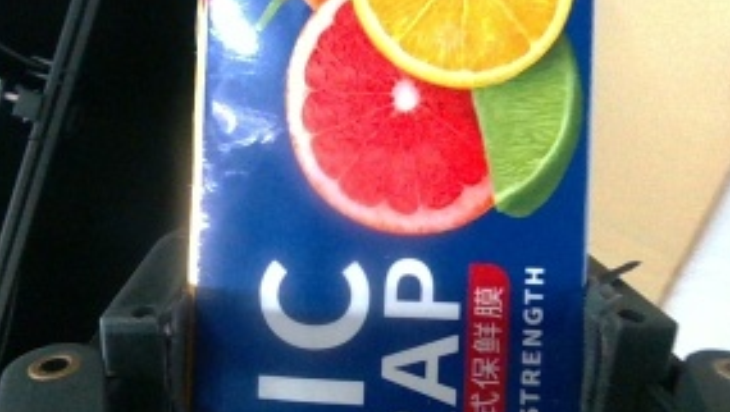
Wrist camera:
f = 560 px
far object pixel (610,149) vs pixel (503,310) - Pixel (610,149).
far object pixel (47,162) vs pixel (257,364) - Pixel (47,162).
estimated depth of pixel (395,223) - 8.1cm.
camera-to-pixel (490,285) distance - 8.1cm.
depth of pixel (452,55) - 8.1cm.
